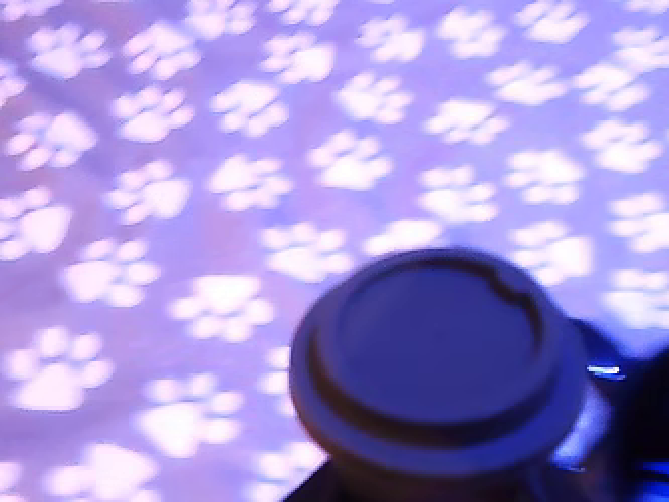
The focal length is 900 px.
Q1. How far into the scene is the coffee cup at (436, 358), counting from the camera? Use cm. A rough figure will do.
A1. 10cm

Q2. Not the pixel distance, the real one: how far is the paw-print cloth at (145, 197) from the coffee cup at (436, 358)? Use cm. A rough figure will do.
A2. 28cm

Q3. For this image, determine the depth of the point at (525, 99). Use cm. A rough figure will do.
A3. 42cm

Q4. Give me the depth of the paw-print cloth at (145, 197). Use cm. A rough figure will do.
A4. 37cm

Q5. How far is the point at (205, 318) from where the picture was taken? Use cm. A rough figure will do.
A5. 34cm

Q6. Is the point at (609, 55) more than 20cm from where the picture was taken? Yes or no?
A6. Yes

